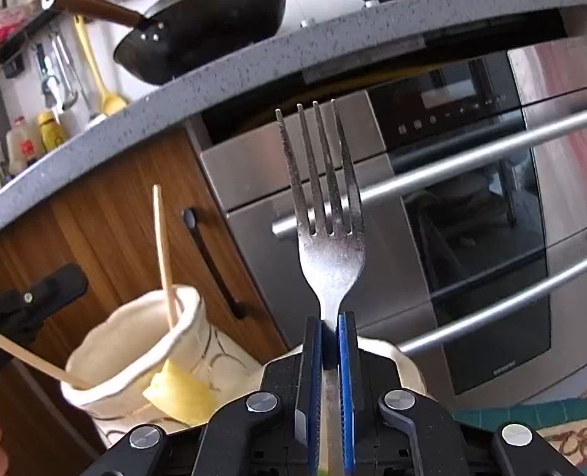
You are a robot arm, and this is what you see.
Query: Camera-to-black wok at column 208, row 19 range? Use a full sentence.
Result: The camera is separated from the black wok at column 208, row 19 by 20.7 inches.
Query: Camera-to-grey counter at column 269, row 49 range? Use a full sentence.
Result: The camera is separated from the grey counter at column 269, row 49 by 13.6 inches.
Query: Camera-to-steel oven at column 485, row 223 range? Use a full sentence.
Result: The camera is separated from the steel oven at column 485, row 223 by 17.4 inches.
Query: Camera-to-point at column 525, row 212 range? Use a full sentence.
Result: The camera is separated from the point at column 525, row 212 by 17.2 inches.
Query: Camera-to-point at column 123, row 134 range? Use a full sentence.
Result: The camera is separated from the point at column 123, row 134 by 14.5 inches.
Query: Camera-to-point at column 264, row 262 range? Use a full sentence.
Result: The camera is separated from the point at column 264, row 262 by 17.7 inches.
